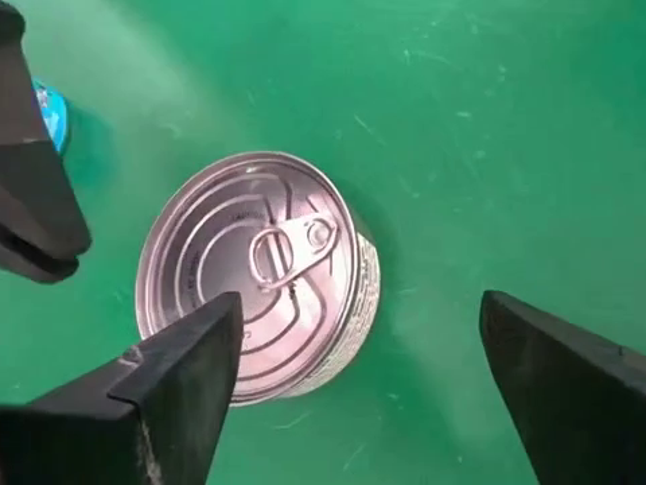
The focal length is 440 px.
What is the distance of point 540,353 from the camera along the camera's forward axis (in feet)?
0.265

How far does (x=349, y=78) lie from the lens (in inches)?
7.49

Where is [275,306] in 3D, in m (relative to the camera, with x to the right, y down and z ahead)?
(-0.015, 0.020, 0.138)

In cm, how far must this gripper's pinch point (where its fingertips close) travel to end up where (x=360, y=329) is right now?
3.8

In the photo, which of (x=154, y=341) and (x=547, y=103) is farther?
(x=547, y=103)

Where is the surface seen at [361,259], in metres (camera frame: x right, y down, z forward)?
(0.012, 0.005, 0.139)

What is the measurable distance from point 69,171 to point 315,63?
0.503 ft

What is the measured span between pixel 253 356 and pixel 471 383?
0.229 ft

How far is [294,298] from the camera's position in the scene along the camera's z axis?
136 mm

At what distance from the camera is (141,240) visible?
21.1cm

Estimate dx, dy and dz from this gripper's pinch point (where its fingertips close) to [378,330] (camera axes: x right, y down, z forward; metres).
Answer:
(0.008, 0.013, 0.047)

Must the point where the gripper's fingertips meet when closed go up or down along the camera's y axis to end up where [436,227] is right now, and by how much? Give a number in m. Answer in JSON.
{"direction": "up", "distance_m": 0.023}

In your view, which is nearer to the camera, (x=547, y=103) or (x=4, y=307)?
(x=547, y=103)

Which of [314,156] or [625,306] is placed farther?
[314,156]

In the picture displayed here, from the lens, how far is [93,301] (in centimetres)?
21.4

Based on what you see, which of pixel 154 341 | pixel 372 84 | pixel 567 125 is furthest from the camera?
pixel 372 84

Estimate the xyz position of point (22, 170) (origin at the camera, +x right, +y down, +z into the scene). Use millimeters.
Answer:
(-83, -20, 121)

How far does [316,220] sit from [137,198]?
0.404ft

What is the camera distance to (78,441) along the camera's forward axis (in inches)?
1.83

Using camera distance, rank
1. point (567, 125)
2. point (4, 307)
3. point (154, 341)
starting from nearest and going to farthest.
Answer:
1. point (154, 341)
2. point (567, 125)
3. point (4, 307)

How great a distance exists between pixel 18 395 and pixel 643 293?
0.268 meters

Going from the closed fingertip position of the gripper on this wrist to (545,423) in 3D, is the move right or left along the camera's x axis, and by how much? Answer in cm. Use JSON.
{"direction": "right", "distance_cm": 2.9}

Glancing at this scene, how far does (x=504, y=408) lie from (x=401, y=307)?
0.045 m

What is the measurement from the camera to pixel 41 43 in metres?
0.295

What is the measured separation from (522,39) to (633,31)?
3.6 centimetres

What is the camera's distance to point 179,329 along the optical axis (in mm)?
83

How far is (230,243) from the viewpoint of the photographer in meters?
0.150
